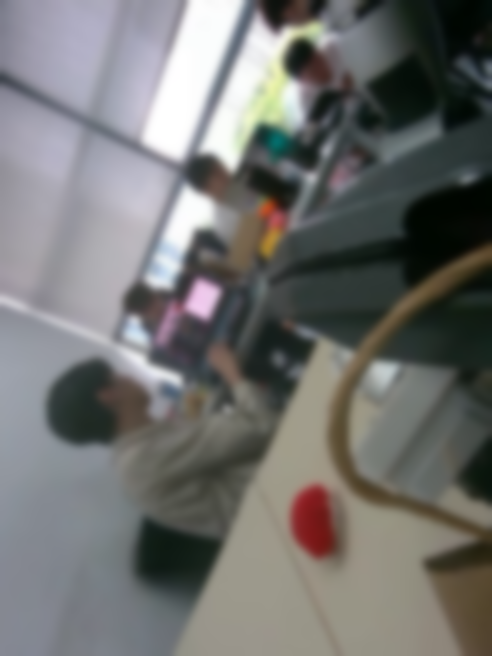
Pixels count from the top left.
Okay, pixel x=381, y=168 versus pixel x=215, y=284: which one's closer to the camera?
Pixel x=381, y=168.
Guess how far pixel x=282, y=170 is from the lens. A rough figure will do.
130 centimeters.
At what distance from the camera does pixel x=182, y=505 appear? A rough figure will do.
92 centimeters.
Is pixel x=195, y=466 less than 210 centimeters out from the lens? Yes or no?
Yes.
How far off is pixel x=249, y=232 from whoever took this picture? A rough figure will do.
137 centimeters.
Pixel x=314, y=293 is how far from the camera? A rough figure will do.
7 centimeters.
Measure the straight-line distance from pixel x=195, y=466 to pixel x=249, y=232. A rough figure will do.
80 centimeters.
